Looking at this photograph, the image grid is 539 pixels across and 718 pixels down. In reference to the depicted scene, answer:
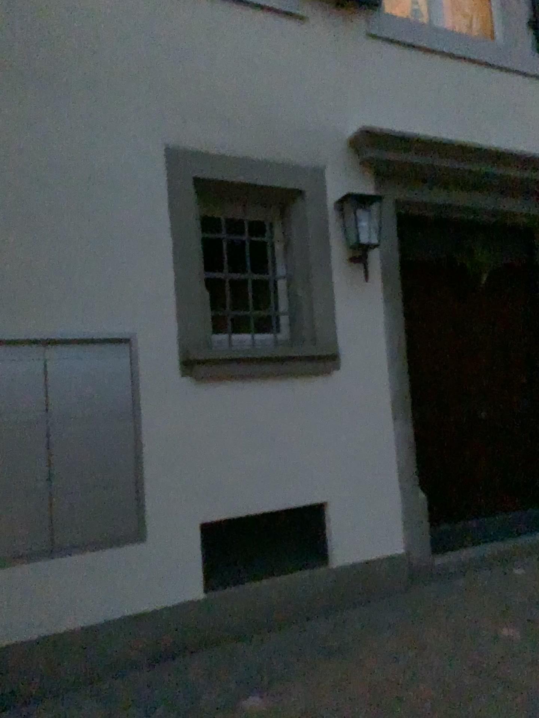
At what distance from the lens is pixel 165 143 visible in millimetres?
3180

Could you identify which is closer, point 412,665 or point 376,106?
point 412,665

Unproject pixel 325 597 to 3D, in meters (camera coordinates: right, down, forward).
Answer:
(0.32, 1.38, 3.32)

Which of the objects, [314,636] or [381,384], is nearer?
[314,636]

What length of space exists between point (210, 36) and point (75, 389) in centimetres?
211

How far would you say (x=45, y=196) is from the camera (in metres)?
2.86

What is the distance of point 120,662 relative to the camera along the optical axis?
2.77 metres

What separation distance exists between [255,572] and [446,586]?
3.80 ft

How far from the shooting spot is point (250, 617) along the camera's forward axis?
3094 millimetres

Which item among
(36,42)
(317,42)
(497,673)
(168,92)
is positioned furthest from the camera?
(317,42)

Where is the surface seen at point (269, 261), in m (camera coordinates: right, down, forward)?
(0.01, -0.56, 3.69)

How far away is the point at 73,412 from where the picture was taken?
2.81 metres

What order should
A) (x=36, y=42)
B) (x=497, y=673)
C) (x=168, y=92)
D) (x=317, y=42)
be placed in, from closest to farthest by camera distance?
1. (x=497, y=673)
2. (x=36, y=42)
3. (x=168, y=92)
4. (x=317, y=42)

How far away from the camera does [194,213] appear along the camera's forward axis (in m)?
3.27

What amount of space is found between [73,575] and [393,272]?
8.17 ft

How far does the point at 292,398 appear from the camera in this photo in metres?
3.37

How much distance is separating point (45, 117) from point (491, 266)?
3.11 meters

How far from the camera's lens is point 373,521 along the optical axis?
11.6 feet

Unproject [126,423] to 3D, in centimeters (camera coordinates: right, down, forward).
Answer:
(-70, 36, 292)

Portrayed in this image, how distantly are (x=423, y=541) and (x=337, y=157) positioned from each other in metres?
2.45

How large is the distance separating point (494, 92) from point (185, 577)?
3882mm

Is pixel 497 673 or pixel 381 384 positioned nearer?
pixel 497 673

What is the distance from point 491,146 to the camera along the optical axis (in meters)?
4.20
